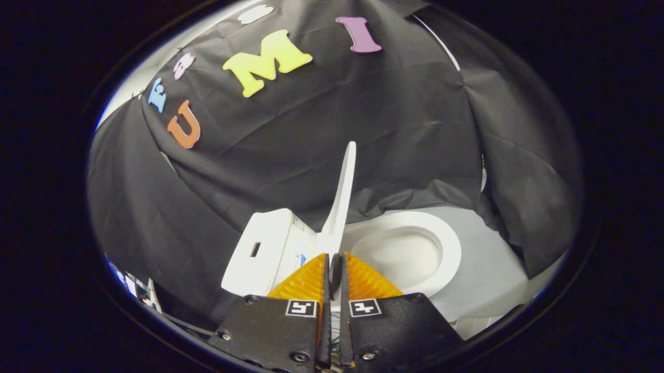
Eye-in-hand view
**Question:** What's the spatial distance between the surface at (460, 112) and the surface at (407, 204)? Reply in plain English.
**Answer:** Somewhere around 83.4 centimeters.

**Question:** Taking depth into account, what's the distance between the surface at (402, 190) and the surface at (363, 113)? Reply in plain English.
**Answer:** Roughly 67.7 centimeters.

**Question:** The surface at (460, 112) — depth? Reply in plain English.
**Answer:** It's about 62.7 centimeters away.

